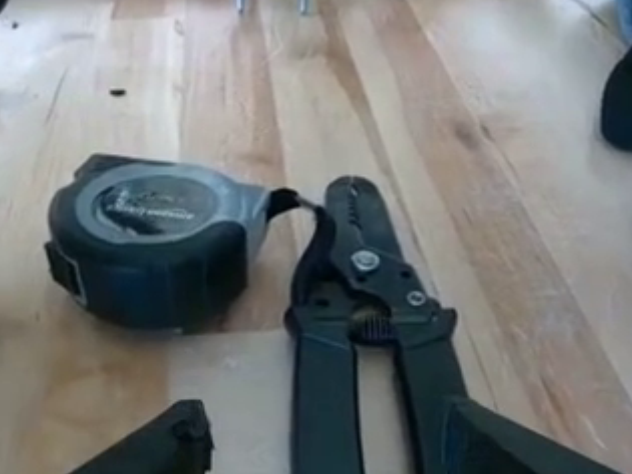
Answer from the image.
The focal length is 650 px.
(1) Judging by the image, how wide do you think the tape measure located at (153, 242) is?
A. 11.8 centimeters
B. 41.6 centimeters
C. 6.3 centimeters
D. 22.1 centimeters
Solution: C.
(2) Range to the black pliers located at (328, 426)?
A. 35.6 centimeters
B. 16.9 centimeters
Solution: B.
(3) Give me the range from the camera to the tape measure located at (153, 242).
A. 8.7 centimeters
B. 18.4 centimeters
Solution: B.
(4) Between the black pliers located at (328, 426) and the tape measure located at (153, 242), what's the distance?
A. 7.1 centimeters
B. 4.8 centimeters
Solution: A.
